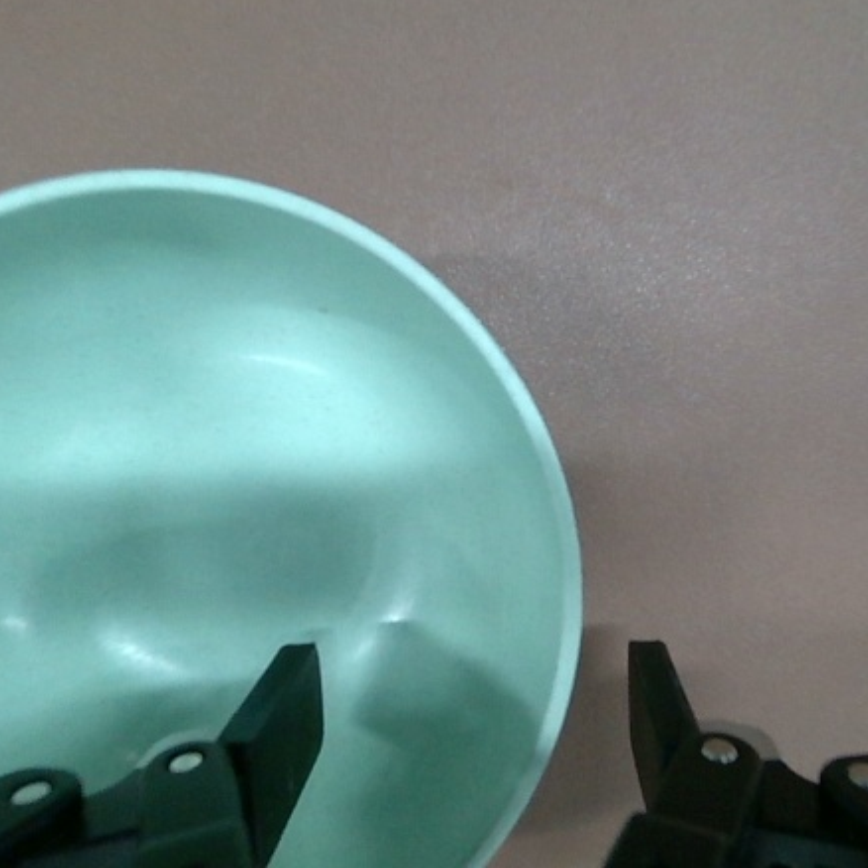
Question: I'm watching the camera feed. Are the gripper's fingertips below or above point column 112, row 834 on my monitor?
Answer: above

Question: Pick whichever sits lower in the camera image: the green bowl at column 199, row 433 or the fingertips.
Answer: the fingertips

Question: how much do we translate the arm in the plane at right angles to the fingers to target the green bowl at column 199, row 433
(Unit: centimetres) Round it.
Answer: left: 6 cm, up: 5 cm

